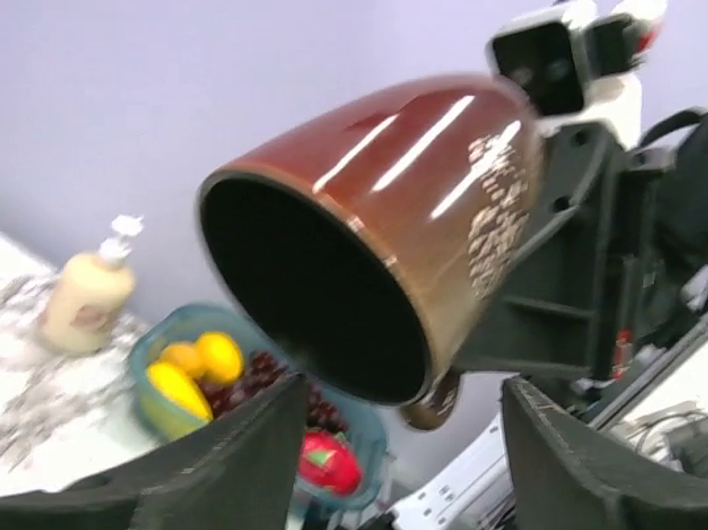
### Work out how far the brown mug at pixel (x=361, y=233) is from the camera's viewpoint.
roughly 89 mm

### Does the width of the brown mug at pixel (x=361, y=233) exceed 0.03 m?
yep

